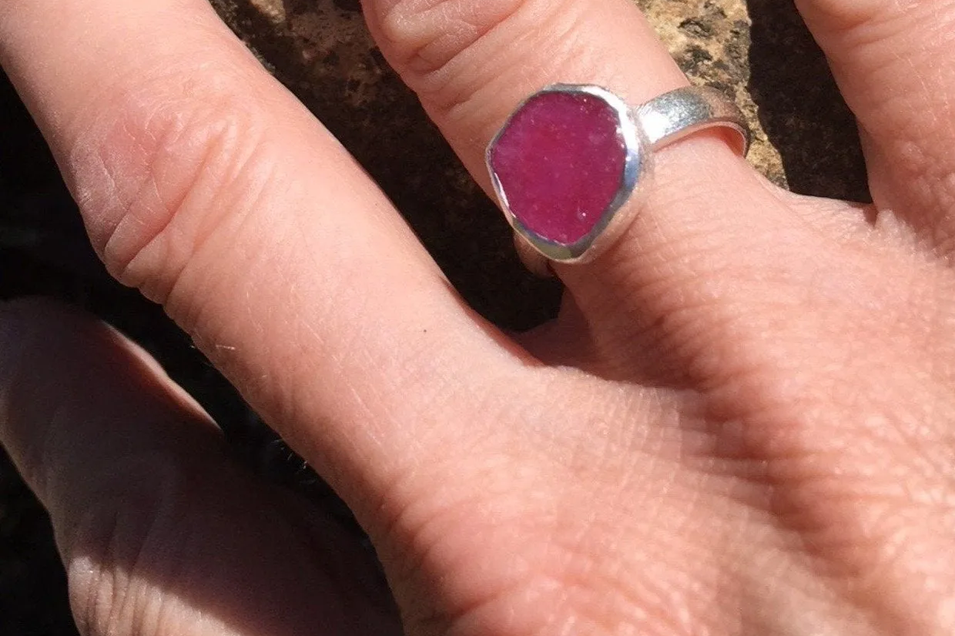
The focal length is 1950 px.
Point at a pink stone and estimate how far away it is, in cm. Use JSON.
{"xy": [561, 164], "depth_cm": 16.5}
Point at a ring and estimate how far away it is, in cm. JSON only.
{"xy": [589, 162], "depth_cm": 16.4}
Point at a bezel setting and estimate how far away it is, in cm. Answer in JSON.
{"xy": [617, 202], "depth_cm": 16.4}
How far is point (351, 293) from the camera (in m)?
0.17
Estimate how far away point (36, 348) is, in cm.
19.2
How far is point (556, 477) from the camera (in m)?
0.17
